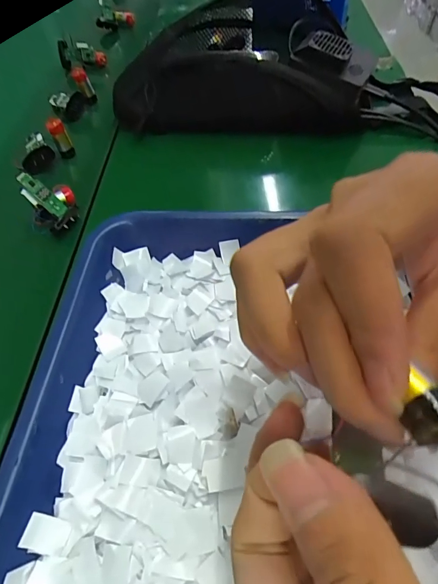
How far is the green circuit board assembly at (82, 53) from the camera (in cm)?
52.1
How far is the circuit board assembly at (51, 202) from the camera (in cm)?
34.0
